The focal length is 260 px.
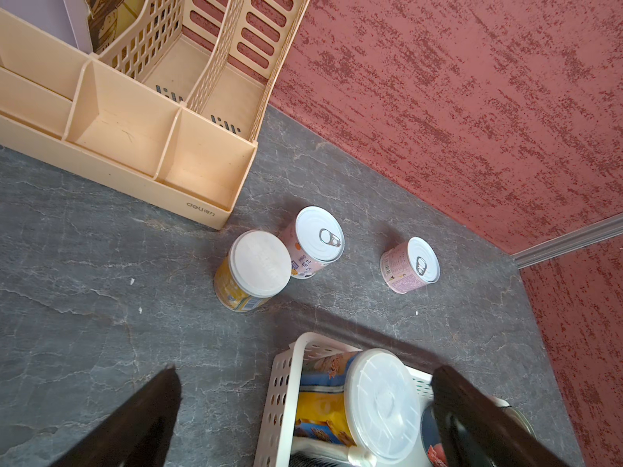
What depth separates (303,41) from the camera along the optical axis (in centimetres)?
43.7

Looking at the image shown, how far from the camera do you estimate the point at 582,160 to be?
0.56m

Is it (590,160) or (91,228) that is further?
(590,160)

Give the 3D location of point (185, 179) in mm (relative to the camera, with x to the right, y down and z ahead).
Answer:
(-160, -64, 328)

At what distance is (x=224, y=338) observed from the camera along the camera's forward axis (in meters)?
0.28

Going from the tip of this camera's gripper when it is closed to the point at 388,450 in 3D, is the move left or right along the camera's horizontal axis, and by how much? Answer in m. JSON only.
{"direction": "right", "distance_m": 0.052}

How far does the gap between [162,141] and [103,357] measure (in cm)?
21.2

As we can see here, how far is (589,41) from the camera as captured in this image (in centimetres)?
39.8

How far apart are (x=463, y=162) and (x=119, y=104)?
62.8 centimetres

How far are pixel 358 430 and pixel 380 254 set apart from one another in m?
0.34

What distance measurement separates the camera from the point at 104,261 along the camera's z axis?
25.5 cm

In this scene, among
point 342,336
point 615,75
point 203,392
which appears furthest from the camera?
point 615,75

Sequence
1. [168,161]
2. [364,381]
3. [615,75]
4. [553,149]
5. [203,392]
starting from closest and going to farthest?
[364,381]
[203,392]
[168,161]
[615,75]
[553,149]

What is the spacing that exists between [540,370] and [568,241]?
13.86 inches

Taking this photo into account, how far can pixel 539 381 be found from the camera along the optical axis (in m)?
0.58

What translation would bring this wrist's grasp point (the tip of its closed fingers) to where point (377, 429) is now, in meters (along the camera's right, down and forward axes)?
(0.046, 0.072, 0.080)

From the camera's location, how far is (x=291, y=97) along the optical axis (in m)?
0.52

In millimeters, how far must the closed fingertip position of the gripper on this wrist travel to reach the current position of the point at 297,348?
140

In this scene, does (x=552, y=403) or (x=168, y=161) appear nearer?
(x=168, y=161)

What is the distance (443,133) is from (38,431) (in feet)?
2.21

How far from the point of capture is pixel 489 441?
68 mm

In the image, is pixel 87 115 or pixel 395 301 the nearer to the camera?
pixel 87 115

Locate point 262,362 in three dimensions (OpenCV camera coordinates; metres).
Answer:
(-0.056, 0.136, 0.296)

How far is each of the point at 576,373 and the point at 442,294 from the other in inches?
17.48

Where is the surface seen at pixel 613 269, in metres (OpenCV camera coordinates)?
(0.735, 0.081, 0.658)

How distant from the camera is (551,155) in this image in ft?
1.82

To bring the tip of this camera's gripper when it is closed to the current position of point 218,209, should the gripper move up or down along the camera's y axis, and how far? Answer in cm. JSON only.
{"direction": "up", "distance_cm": 7.5}
